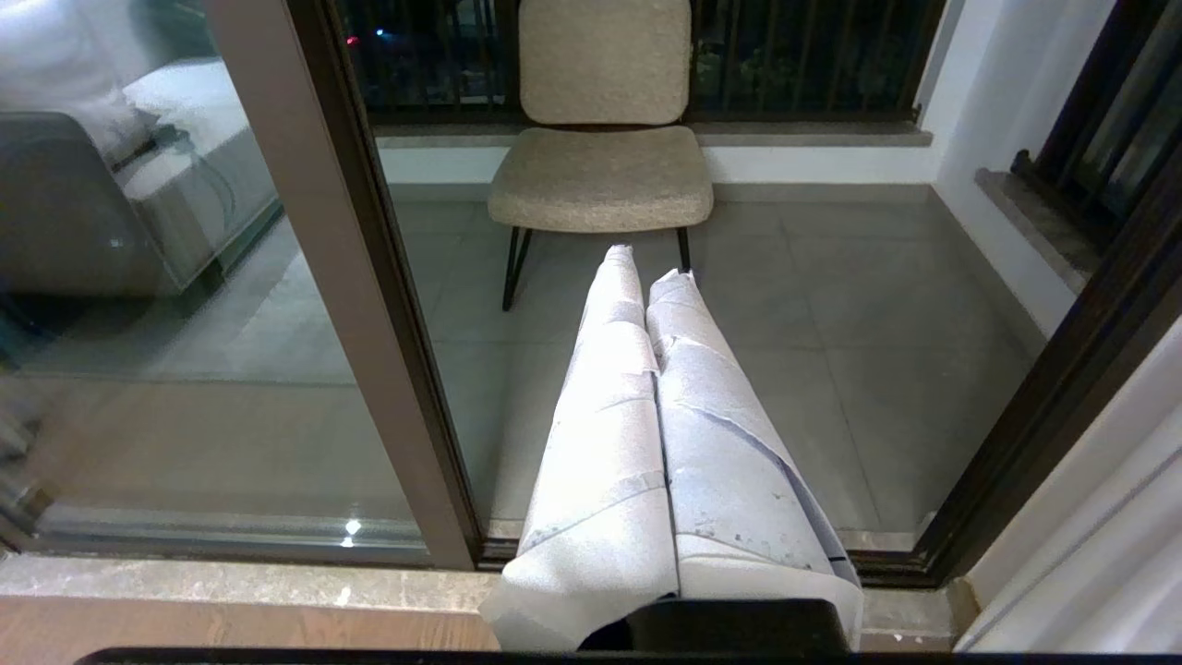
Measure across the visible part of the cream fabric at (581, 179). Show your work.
True size: about 63.0 cm
Opposite edges: (493, 181), (709, 178)
Apparent size = sqrt((709 - 493)^2 + (181 - 178)^2) = 216 px
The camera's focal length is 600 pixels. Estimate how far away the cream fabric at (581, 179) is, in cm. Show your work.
Depth = focal length * true size / apparent size = 600 * 63.0 / 216 = 175.0 cm
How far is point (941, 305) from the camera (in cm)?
186.8
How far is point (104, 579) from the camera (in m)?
1.297
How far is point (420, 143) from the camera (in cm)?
232.0
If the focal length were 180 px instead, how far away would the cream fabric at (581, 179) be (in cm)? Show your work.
Depth = focal length * true size / apparent size = 180 * 63.0 / 216 = 52.5 cm
